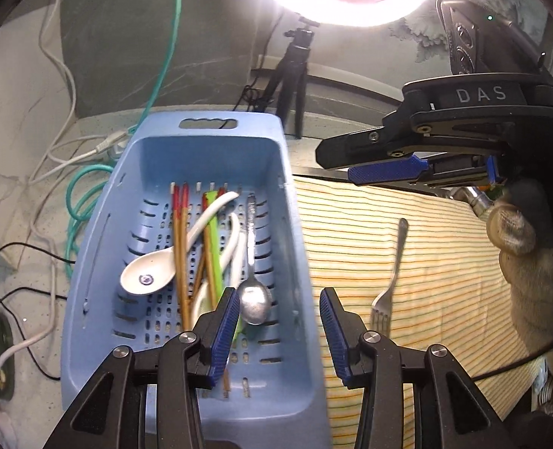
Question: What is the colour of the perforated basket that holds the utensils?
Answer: Blue.

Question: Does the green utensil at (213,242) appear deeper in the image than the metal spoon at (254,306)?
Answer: Yes.

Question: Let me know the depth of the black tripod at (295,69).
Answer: Approx. 26.5 centimetres.

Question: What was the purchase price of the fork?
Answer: The photo cannot show this.

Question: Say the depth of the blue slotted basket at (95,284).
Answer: Approx. 14.2 centimetres.

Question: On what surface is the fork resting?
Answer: A striped cloth.

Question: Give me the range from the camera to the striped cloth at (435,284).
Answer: Approx. 23.1 centimetres.

